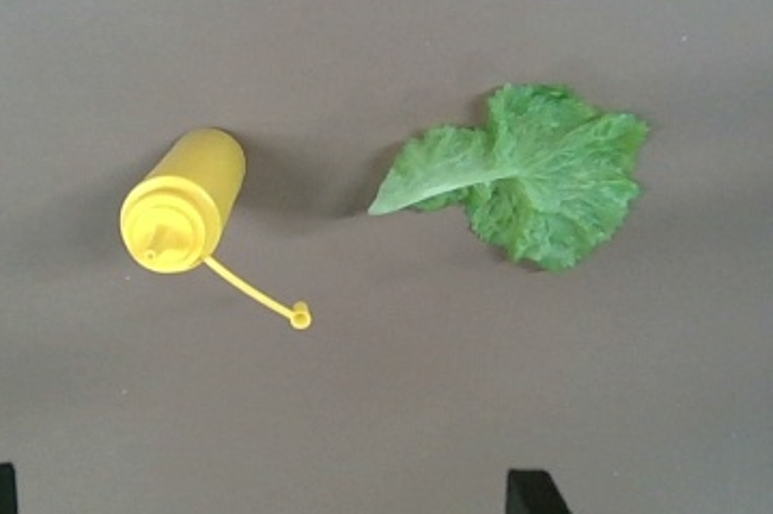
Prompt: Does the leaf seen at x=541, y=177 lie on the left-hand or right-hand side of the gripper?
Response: right

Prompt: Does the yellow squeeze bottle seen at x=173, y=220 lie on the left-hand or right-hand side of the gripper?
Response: left

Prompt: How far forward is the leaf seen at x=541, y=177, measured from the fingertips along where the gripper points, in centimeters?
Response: about 34.7cm

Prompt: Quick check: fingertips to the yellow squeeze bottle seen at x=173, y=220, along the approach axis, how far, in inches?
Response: about 8.6in

